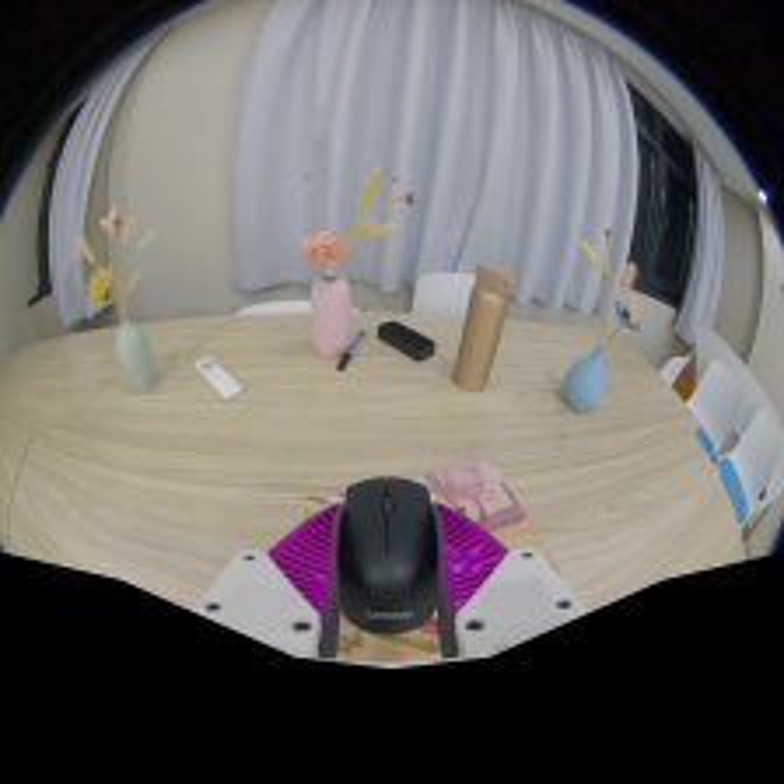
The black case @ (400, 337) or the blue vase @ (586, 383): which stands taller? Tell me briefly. The blue vase is taller.
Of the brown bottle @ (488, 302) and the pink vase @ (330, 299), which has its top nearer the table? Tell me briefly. It's the pink vase.
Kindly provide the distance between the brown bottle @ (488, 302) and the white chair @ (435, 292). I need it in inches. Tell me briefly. Best guess: 26.5 inches.
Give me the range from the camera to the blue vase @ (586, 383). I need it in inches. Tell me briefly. About 18.1 inches.
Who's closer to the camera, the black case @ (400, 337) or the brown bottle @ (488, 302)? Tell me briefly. Going with the brown bottle.
